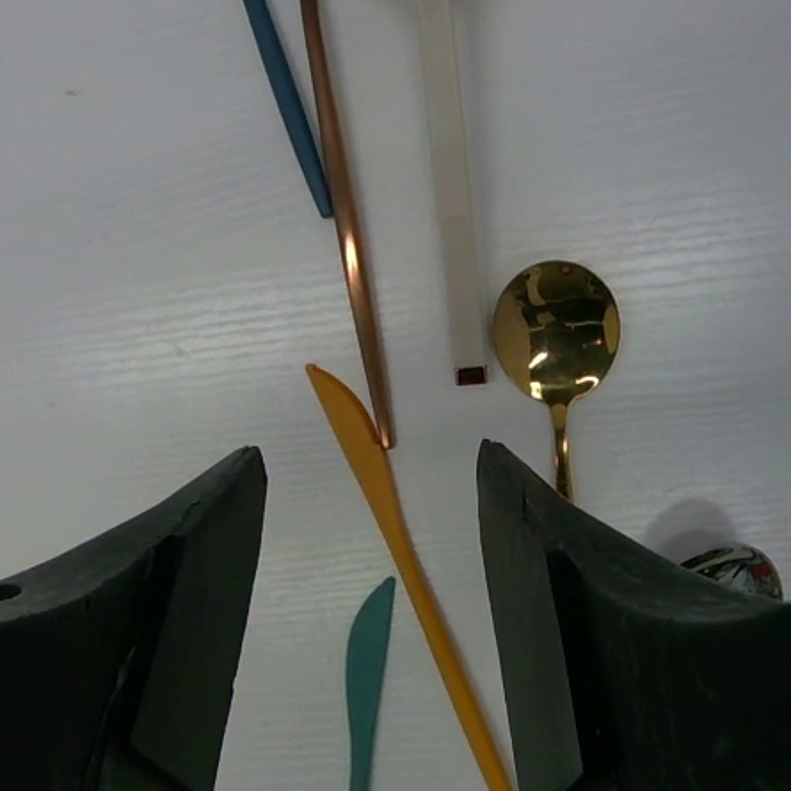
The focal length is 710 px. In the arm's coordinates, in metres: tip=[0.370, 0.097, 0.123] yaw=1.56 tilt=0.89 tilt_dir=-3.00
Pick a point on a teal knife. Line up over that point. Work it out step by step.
Teal knife: pixel (368, 635)
Where the gripper would land: (432, 424)
Error right in the picture ≈ -0.025 m
Error up in the picture ≈ -0.076 m
Picture right, in the arm's axes = (cos(yaw), sin(yaw)) = (cos(1.56), sin(1.56)) = (0.011, 1.000)
Picture up, in the arm's axes = (-sin(yaw), cos(yaw)) = (-1.000, 0.011)
Move = error right × picture right + error up × picture up = -0.025 × (0.011, 1.000) + (-0.076) × (-1.000, 0.011) = (0.076, -0.026) m
Target = tip + move = (0.370, 0.097) + (0.076, -0.026) = (0.446, 0.071) m
Length of the move = √(0.076² + (-0.026)²) = 0.080 m
Lined up to begin with (within 0.02 m)? 0.080 ≥ 0.02, so no
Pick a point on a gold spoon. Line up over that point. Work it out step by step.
Gold spoon: pixel (555, 315)
Where the gripper would land: (432, 424)
Error right in the picture ≈ 0.041 m
Error up in the picture ≈ 0.035 m
Picture right, in the arm's axes = (cos(yaw), sin(yaw)) = (cos(1.56), sin(1.56)) = (0.011, 1.000)
Picture up, in the arm's axes = (-sin(yaw), cos(yaw)) = (-1.000, 0.011)
Move = error right × picture right + error up × picture up = 0.041 × (0.011, 1.000) + 0.035 × (-1.000, 0.011) = (-0.035, 0.041) m
Target = tip + move = (0.370, 0.097) + (-0.035, 0.041) = (0.335, 0.138) m
Length of the move = √((-0.035)² + 0.041²) = 0.054 m
Lined up to begin with (within 0.02 m)? 0.054 ≥ 0.02, so no
